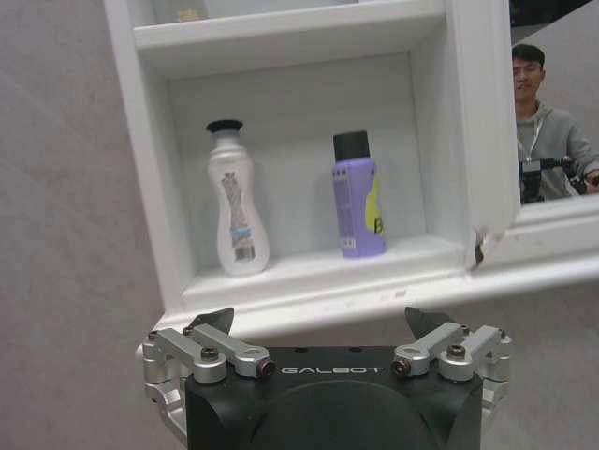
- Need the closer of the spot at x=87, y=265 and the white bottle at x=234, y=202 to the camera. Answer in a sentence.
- The white bottle at x=234, y=202 is the nearer one.
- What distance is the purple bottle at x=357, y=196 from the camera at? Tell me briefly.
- Roughly 0.344 meters from the viewpoint.
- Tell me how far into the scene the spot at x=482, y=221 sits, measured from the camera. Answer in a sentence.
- Its depth is about 0.317 meters.
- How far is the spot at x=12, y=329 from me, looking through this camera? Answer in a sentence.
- The depth is 0.401 meters.
